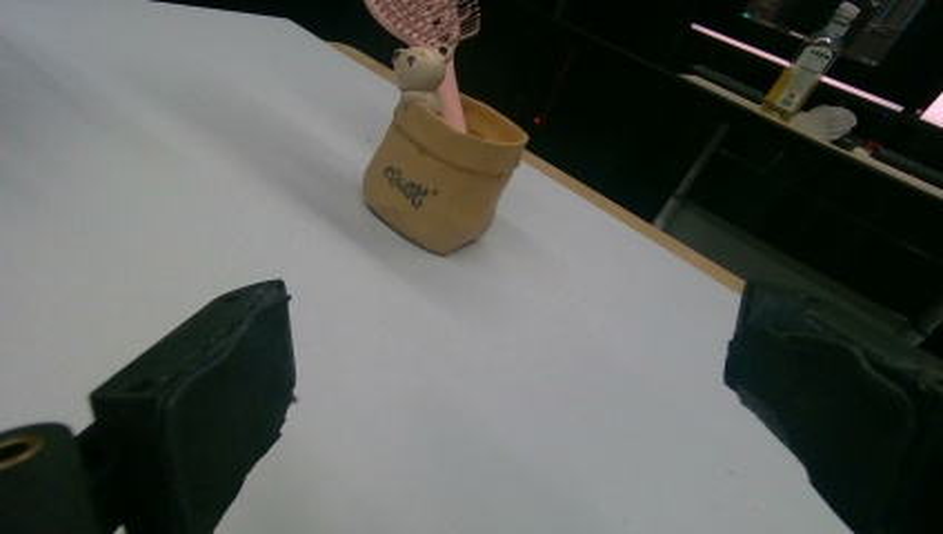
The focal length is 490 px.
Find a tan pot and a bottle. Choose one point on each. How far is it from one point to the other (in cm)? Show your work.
Tan pot: pixel (437, 174), depth: about 26.6 cm
Bottle: pixel (783, 101), depth: about 111.3 cm
Offset across the image: about 81.7 cm
Depth offset = 111.3 - 26.6 = 84.7 cm
Straight-line distance = sqrt(offset across the image^2 + depth offset^2) = sqrt(81.7^2 + 84.7^2) = 117.7 cm
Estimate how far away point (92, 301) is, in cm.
18.3
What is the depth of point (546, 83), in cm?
195.1
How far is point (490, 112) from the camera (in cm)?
30.5
